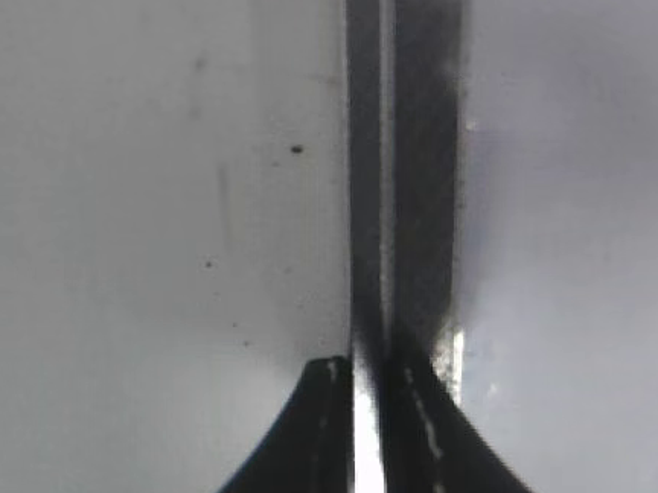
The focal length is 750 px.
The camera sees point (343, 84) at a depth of 4.1in.
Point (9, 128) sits 4.2in from the camera.
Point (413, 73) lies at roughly 4.0in from the camera.
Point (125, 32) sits 4.0in from the camera.
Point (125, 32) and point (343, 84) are 1.2in apart.
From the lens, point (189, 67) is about 4.1in away.
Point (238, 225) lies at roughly 4.5in from the camera.
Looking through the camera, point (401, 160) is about 4.2in away.
